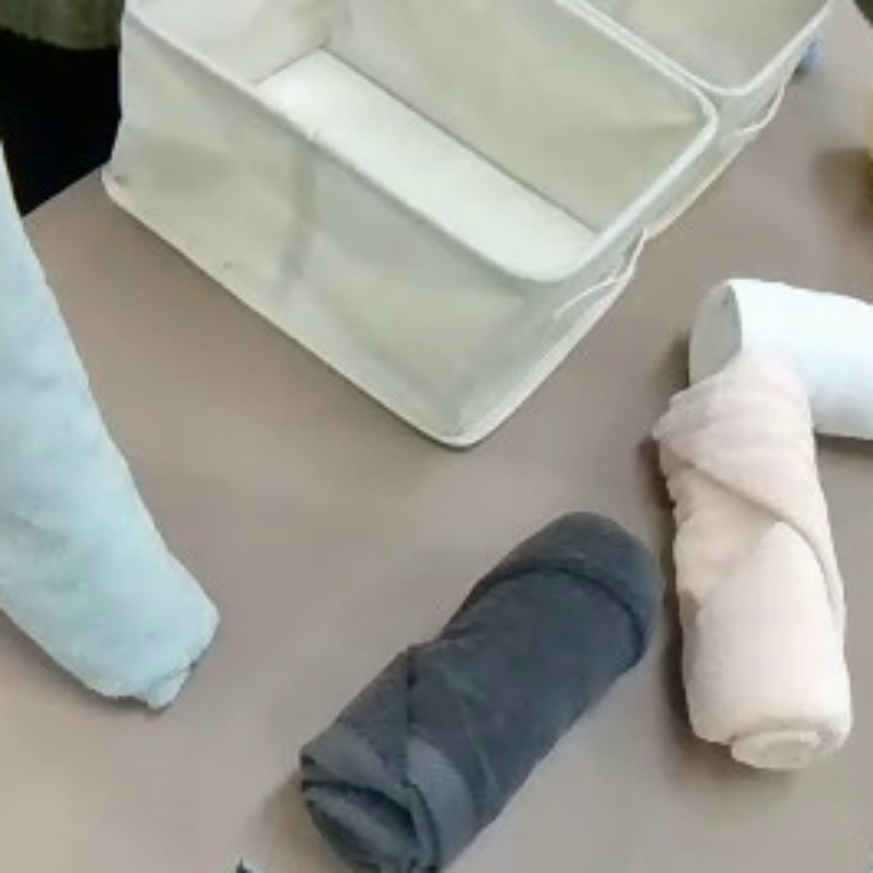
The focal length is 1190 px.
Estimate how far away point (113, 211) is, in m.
0.66
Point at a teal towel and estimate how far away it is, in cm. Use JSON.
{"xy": [1, 447], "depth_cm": 45.1}
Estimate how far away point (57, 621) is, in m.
0.49
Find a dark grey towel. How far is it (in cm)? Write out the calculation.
Pixel: (425, 759)
Edge pixels: (434, 641), (546, 753)
Span in the image = sqrt((546 - 434)^2 + (753 - 641)^2) = 158 px
Actual span ≈ 6.9 cm
Distance from the camera = focal length * actual span / span in the image = 1190 * 6.9 / 158 = 52.0 cm
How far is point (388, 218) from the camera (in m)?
0.55
